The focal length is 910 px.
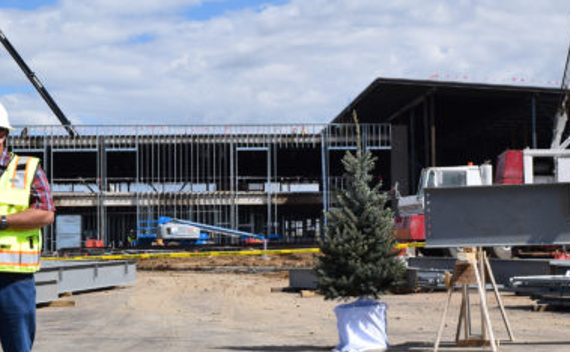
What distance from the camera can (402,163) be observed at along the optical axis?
6153cm

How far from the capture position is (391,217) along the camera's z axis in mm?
12612

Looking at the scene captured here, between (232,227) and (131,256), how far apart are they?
16794mm

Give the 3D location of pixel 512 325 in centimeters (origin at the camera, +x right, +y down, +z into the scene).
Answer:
(400, 264, 1619)

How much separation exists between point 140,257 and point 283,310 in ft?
81.0

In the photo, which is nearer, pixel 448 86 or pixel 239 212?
pixel 448 86

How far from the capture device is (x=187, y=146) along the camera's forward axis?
62.5 m

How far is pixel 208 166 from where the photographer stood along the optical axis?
63.7 m

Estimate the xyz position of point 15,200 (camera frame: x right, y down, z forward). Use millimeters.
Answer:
(-1700, 157, 5689)

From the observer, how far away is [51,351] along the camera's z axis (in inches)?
523

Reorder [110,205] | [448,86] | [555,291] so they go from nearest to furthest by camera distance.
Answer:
[555,291], [448,86], [110,205]

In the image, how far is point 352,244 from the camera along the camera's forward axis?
12.4 m

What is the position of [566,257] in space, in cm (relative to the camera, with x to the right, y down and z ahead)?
(858, 250, 2803)

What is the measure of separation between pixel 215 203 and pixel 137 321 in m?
43.9

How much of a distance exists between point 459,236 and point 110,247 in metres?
48.5

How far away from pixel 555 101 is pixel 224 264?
21.8 metres

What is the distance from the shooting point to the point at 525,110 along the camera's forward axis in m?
53.5

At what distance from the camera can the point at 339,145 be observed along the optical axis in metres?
61.5

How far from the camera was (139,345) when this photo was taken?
46.1 feet

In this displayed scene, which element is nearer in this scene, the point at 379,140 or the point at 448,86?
the point at 448,86

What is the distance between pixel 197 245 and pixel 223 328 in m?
38.8

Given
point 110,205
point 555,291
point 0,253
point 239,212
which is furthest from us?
point 239,212

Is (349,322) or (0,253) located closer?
(0,253)
